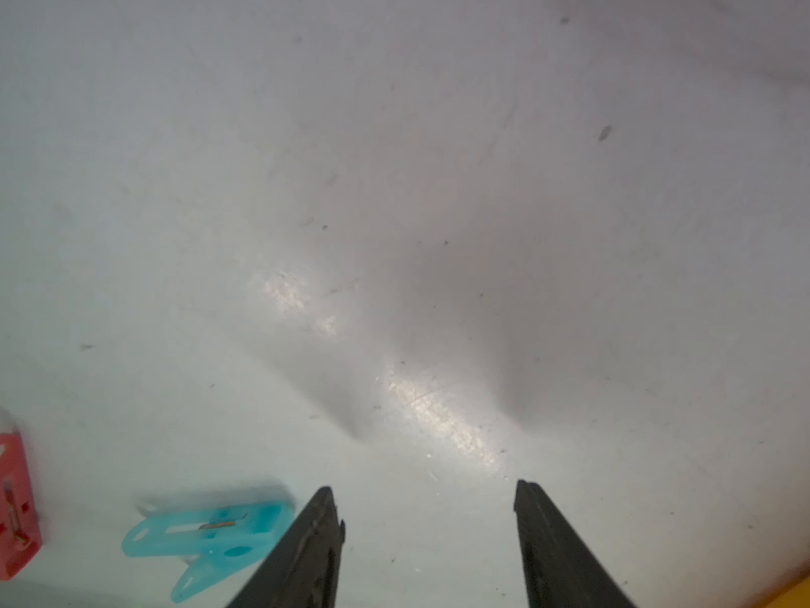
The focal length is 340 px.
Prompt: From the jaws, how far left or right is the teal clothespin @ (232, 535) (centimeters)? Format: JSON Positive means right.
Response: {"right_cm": -6.1}

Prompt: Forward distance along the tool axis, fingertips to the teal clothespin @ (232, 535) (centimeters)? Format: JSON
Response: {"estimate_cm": 0.7}

